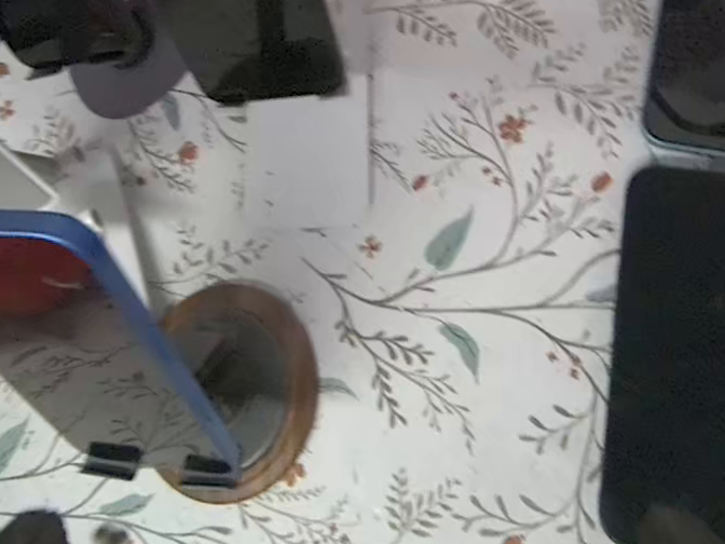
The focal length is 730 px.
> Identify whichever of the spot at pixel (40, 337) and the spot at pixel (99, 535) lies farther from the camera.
The spot at pixel (99, 535).
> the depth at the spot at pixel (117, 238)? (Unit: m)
0.391 metres.
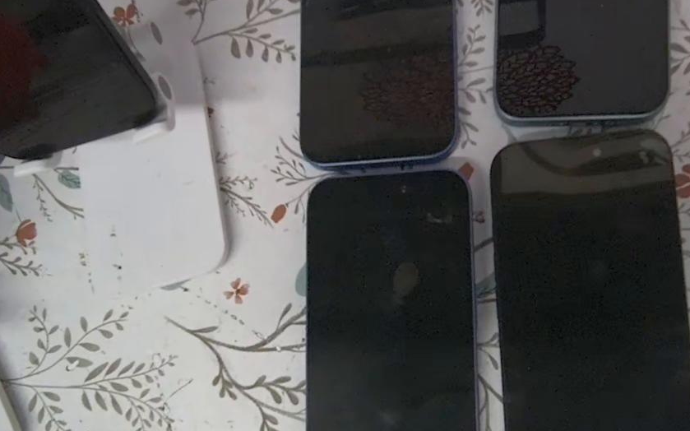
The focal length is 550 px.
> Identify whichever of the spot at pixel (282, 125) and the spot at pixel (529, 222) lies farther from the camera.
The spot at pixel (282, 125).
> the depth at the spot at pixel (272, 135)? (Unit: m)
0.270 metres.
